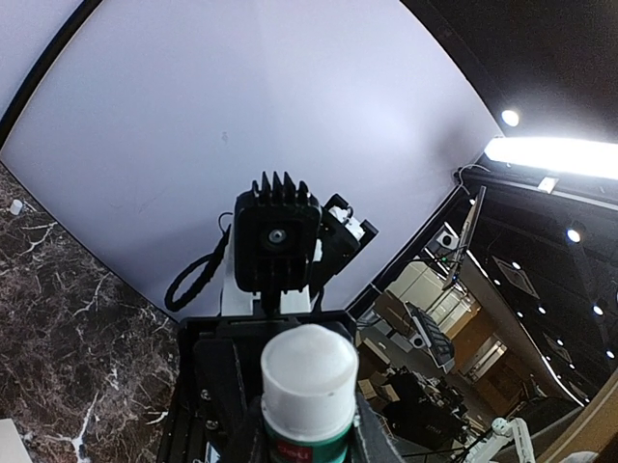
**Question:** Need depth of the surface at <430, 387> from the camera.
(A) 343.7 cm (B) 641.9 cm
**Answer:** (A) 343.7 cm

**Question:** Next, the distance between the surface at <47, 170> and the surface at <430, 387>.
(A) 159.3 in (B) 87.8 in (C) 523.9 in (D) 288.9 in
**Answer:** (A) 159.3 in

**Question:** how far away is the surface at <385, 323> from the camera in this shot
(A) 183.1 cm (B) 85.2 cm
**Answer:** (B) 85.2 cm

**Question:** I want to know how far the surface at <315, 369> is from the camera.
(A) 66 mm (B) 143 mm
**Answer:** (A) 66 mm

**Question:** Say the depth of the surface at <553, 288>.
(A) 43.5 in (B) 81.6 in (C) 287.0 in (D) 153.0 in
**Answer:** (D) 153.0 in

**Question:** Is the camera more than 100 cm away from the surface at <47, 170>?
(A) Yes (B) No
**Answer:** (B) No

